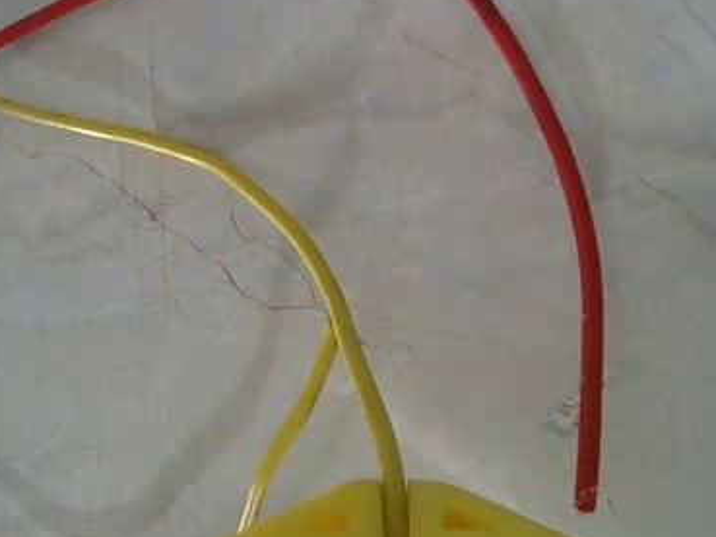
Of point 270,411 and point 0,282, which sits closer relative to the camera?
point 270,411

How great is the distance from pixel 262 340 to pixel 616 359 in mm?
64

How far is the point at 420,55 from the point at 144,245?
2.70 inches

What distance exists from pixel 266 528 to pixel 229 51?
0.309 feet

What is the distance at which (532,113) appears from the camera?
0.395 ft

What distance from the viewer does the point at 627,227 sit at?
0.116 m

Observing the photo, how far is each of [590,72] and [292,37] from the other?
0.054 metres

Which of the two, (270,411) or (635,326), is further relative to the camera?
(270,411)

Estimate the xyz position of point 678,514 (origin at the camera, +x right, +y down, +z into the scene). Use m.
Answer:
(0.049, 0.038, 0.116)

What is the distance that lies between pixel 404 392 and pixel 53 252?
0.085 meters

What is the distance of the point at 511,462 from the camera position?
127 millimetres

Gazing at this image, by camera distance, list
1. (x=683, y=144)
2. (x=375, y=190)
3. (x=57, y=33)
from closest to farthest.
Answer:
(x=683, y=144)
(x=375, y=190)
(x=57, y=33)

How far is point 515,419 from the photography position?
12.6 cm

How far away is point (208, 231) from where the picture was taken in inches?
5.86

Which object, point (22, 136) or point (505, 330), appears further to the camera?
point (22, 136)

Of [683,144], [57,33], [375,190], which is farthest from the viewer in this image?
[57,33]

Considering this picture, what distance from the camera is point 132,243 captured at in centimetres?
15.7

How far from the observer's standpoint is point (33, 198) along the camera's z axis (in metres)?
0.168

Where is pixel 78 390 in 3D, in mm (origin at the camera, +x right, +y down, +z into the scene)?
(-60, 26, 167)

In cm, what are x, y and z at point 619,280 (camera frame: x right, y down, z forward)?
(4.1, 0.2, 11.7)

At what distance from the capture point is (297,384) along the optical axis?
0.470ft

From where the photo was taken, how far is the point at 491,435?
12.8cm

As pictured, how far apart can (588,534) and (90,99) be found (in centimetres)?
12.7
